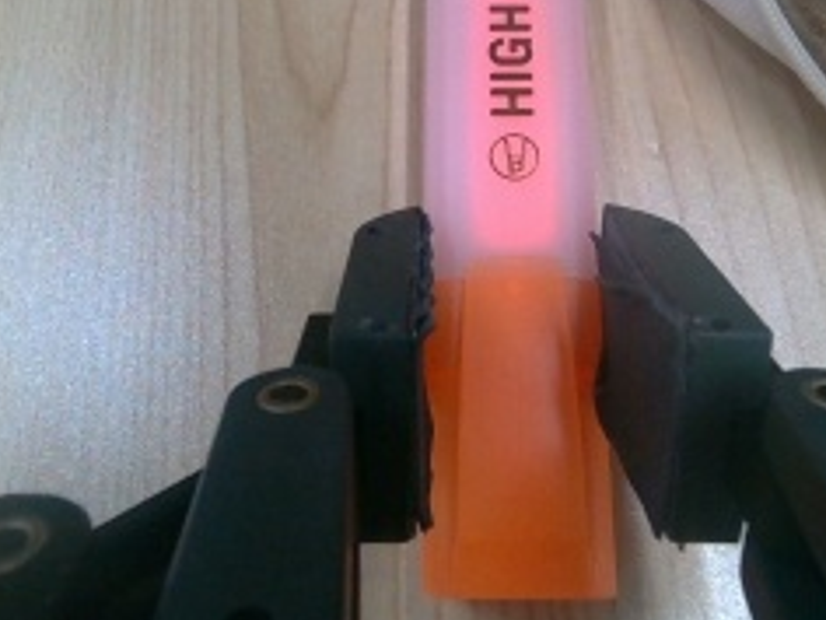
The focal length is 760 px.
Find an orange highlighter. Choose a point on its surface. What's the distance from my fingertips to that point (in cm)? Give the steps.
Where the fingertips would meet: pixel (506, 271), depth ~ 11.2 cm
Orange highlighter: pixel (516, 544), depth ~ 7.6 cm
Ahead = object depth - fingertip depth = 7.6 - 11.2 = -3.6 cm
Right of the fingertips ~ -0.2 cm
Down from the fingertips ~ 2.5 cm
Distance = sqrt(ahead**2 + right**2 + down**2) = sqrt((-3.6)**2 + (-0.2)**2 + 2.5**2) = 4.4 cm
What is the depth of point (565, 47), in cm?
9.9
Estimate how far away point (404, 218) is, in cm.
9.3
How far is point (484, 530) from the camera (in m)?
0.076
